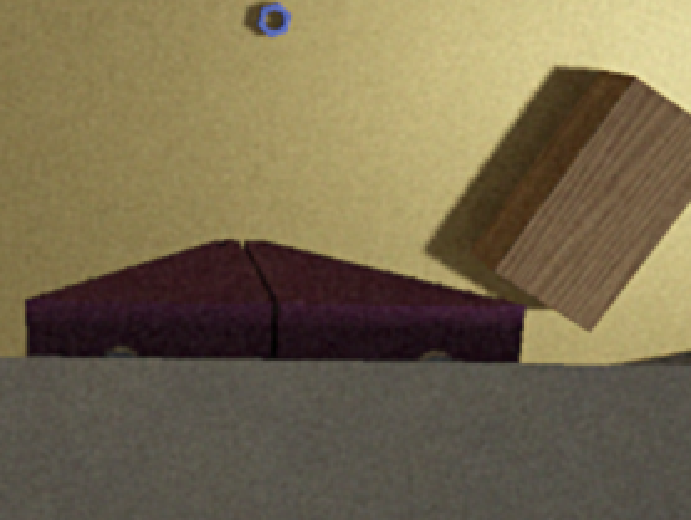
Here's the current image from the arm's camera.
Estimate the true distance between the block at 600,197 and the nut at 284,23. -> 0.114 m
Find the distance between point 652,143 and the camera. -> 0.277 m
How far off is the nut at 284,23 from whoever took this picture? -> 0.254 m
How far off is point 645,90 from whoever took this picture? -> 0.271 m
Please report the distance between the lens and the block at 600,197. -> 0.280 m
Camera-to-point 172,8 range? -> 0.250 m
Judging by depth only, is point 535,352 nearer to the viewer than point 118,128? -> No
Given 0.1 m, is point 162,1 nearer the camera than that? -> No
